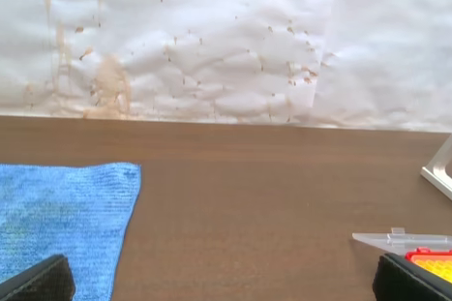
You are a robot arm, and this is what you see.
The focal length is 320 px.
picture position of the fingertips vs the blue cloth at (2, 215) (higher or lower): lower
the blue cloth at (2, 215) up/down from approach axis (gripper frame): down by 13.0 cm
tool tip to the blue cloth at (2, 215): 33.1 cm
